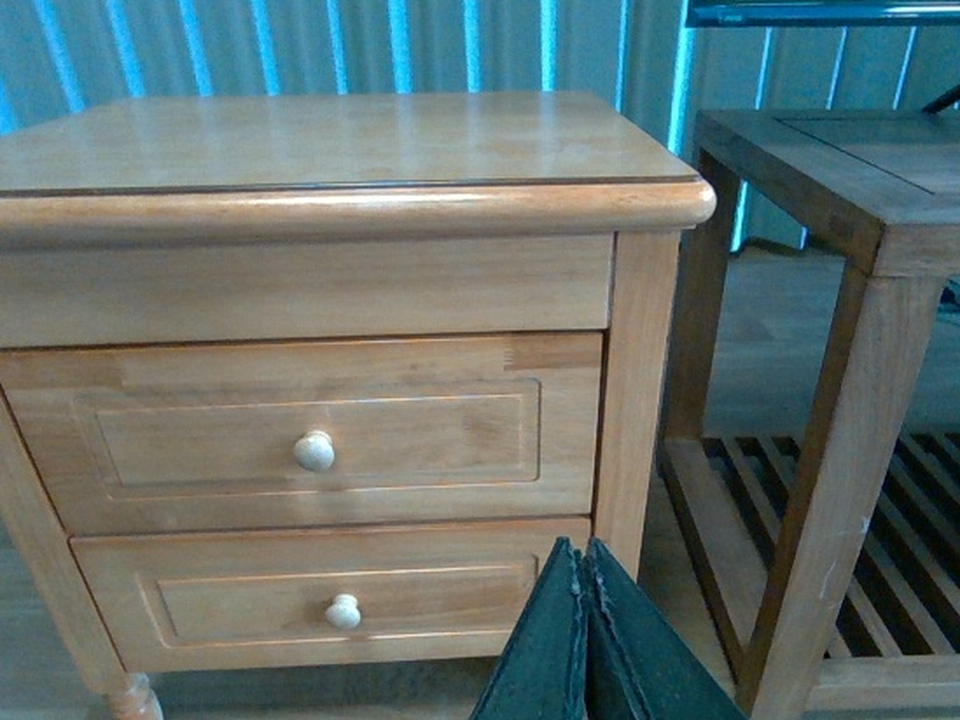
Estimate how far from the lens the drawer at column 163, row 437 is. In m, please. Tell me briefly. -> 0.455 metres from the camera.
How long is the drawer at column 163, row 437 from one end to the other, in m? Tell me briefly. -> 0.374 metres, roughly.
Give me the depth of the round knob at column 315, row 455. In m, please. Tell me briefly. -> The depth is 0.445 metres.
